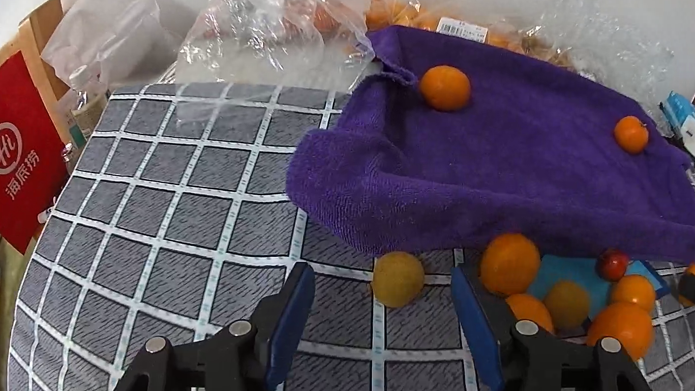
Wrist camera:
(1) So in this shot, is the yellowish fruit @ (x=397, y=284) right or left of the purple towel @ (x=530, y=160)?
1) left 2) right
Solution: 1) left
(2) Select right or left: where is the orange fruit @ (x=511, y=257) relative to the yellowish fruit @ (x=397, y=284) in the photo?
1) left 2) right
Solution: 2) right
(3) Select down or up: on screen, which way is the yellowish fruit @ (x=397, y=284) from the purple towel @ (x=530, y=160)?
1) up 2) down
Solution: 2) down
(4) Is the yellowish fruit @ (x=397, y=284) narrow enough to fit between the fingers when they open to 10 millimeters?
1) Yes 2) No
Solution: 2) No
(5) The orange fruit @ (x=511, y=257) is the target. Does the purple towel @ (x=530, y=160) need to go farther from the camera or closer to it to reach it? Select one.
1) closer 2) farther
Solution: 1) closer
(6) Image-space vertical direction of the purple towel @ (x=530, y=160) relative to the orange fruit @ (x=511, y=257): up or down?
1) down 2) up
Solution: 2) up
